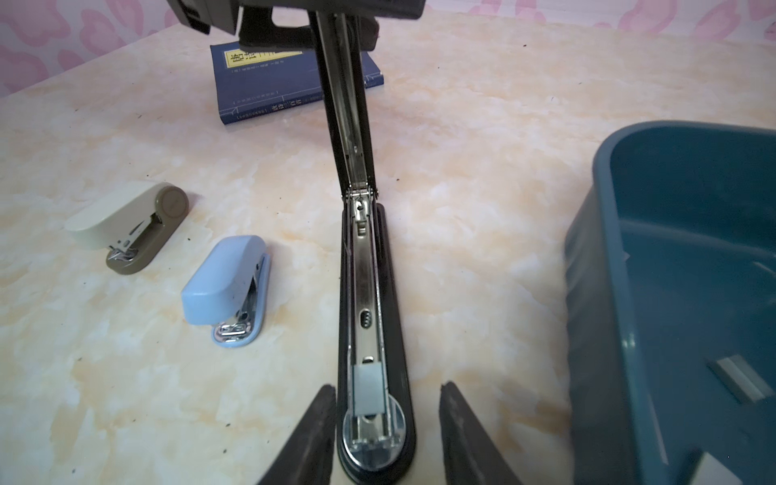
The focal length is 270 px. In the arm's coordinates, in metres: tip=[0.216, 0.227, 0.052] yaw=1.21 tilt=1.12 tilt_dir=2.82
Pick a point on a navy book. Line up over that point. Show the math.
Navy book: pixel (265, 83)
Going straight down, the gripper lands at: (388, 411)
Error right in the picture: about -0.136 m
Error up in the picture: about 0.313 m
Picture right, in the arm's axes = (cos(yaw), sin(yaw)) = (cos(1.21), sin(1.21)) = (0.353, 0.936)
Picture up, in the arm's axes = (-sin(yaw), cos(yaw)) = (-0.936, 0.353)
Move = error right * picture right + error up * picture up = -0.136 * (0.353, 0.936) + 0.313 * (-0.936, 0.353) = (-0.341, -0.017) m
Goal = tip + move = (0.216, 0.227) + (-0.341, -0.017) = (-0.125, 0.210) m
Distance to move = sqrt((-0.341)^2 + (-0.017)^2) = 0.341 m
Lined up already (within 0.02 m)? 0.341 >= 0.02, so no
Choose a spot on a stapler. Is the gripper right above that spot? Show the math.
Stapler: pixel (133, 219)
Going straight down, the gripper lands at: (388, 411)
Error right in the picture: about -0.171 m
Error up in the picture: about 0.110 m
Picture right, in the arm's axes = (cos(yaw), sin(yaw)) = (cos(1.21), sin(1.21)) = (0.353, 0.936)
Picture up, in the arm's axes = (-sin(yaw), cos(yaw)) = (-0.936, 0.353)
Move = error right * picture right + error up * picture up = -0.171 * (0.353, 0.936) + 0.110 * (-0.936, 0.353) = (-0.163, -0.121) m
Goal = tip + move = (0.216, 0.227) + (-0.163, -0.121) = (0.053, 0.106) m
Distance to move = sqrt((-0.163)^2 + (-0.121)^2) = 0.203 m
Lined up (within 0.02 m)? 0.203 >= 0.02, so no
